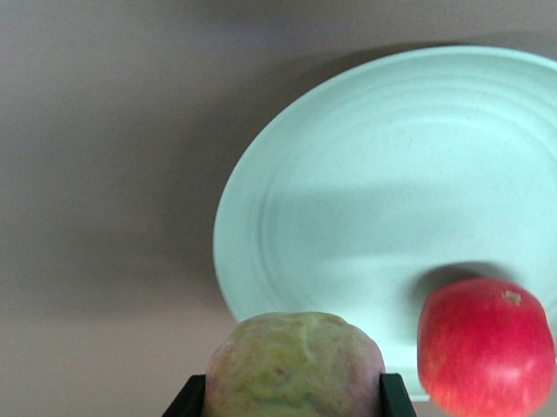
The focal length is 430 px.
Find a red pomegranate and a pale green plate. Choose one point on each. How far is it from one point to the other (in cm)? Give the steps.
Red pomegranate: at (485, 352), depth ≈ 20.2 cm
Pale green plate: at (408, 194), depth ≈ 22.5 cm
Difference across the image ≈ 8.5 cm
Depth difference = 22.5 - 20.2 = 2.3 cm
Straight-line distance = sqrt(difference across the image^2 + depth difference^2) = sqrt(8.5^2 + 2.3^2) = 8.8 cm
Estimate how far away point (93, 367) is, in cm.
33.2
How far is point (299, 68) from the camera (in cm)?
19.4
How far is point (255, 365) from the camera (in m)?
0.146
